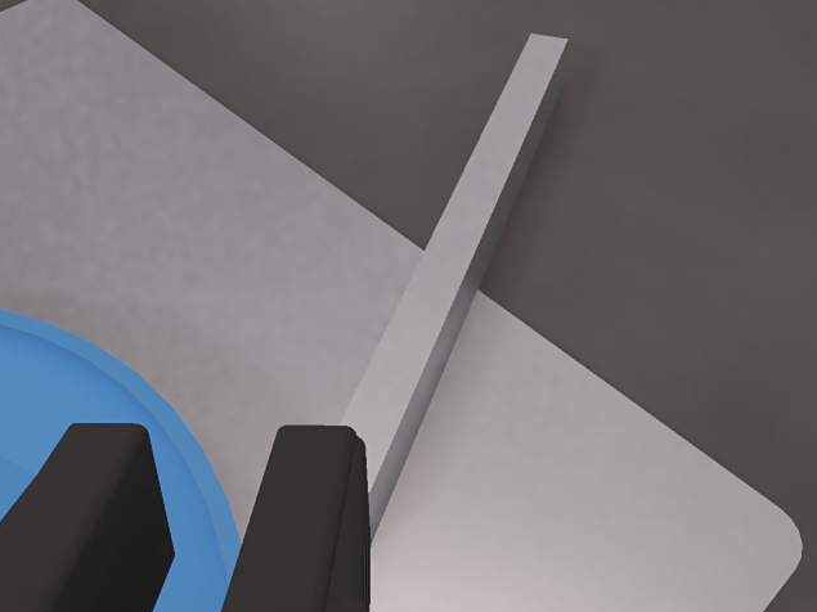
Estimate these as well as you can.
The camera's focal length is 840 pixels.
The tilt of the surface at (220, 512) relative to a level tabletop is 0 degrees.
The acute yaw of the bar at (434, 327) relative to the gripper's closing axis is 72 degrees.
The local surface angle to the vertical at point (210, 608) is 55 degrees.
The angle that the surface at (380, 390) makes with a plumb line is 90 degrees.
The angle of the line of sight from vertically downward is 40 degrees.
